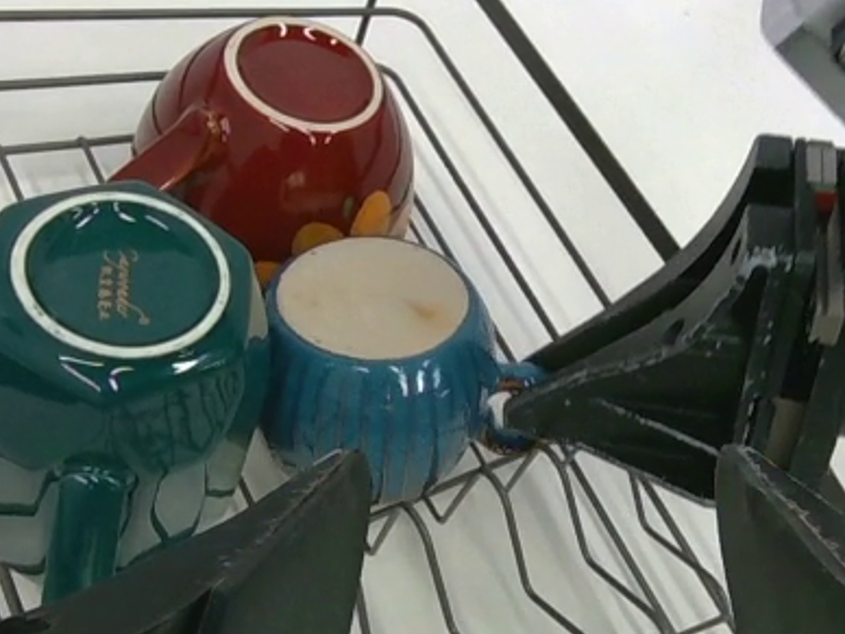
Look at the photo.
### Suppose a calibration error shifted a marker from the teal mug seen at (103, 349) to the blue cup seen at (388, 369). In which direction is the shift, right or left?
Right.

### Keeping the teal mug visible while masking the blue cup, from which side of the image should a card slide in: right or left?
Right.

